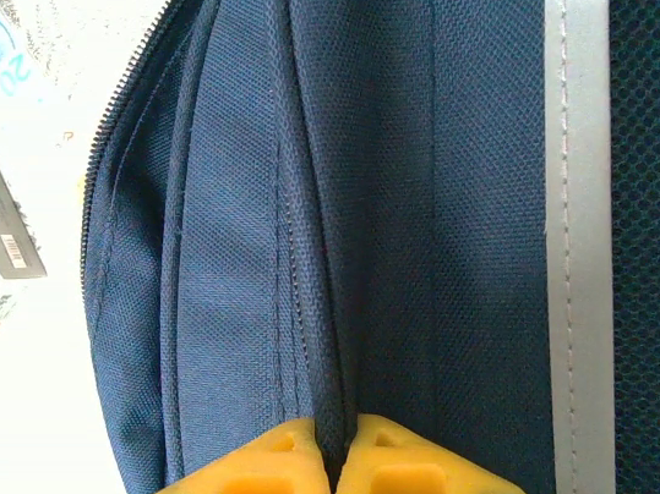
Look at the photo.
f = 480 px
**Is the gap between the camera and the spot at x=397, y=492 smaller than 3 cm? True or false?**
false

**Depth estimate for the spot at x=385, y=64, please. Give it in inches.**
roughly 3.5 in

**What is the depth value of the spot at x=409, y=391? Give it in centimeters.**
roughly 9.6 cm

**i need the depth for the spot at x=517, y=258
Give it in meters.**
roughly 0.089 m

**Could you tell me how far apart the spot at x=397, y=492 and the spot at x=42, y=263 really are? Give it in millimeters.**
roughly 364 mm

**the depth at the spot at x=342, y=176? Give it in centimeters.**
roughly 8.0 cm

